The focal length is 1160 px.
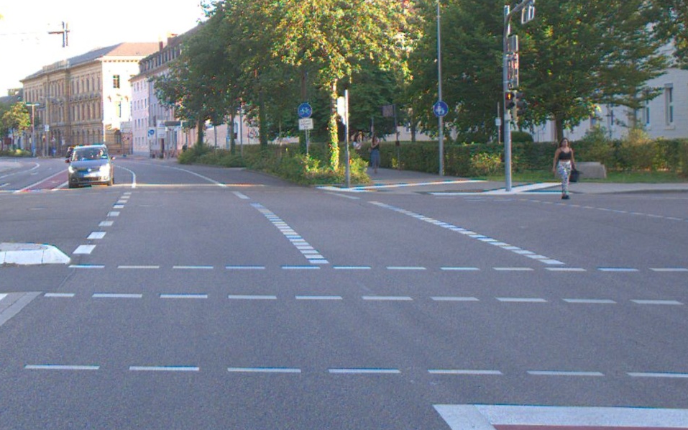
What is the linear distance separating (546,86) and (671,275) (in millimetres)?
30935

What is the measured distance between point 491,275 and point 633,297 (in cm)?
221

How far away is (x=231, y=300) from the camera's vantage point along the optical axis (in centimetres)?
1166

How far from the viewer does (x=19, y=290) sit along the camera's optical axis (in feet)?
40.0

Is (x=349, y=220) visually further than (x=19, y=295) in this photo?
Yes

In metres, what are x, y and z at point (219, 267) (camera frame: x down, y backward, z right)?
(0.64, -14.92, -1.60)

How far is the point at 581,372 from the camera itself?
832cm

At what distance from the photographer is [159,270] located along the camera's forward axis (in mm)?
14305

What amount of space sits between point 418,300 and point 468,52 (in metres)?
35.4

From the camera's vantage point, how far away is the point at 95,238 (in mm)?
19378

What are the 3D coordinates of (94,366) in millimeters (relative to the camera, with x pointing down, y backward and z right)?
(1005, -8016, -1734)

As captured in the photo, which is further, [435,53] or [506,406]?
[435,53]

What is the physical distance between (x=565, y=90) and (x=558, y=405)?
130 ft

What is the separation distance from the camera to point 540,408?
23.3 feet

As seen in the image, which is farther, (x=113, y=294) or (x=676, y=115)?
(x=676, y=115)

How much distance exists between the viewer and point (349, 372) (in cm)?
799

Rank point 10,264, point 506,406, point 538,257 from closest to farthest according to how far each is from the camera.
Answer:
point 506,406
point 10,264
point 538,257

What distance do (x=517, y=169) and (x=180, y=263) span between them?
3196 centimetres

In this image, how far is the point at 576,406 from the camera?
724 centimetres

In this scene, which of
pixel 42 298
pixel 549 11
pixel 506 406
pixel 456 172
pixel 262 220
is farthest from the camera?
pixel 456 172

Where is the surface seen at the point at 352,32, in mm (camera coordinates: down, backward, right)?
(-6361, -42496, 331)

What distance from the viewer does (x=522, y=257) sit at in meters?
16.7

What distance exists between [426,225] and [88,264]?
9112mm
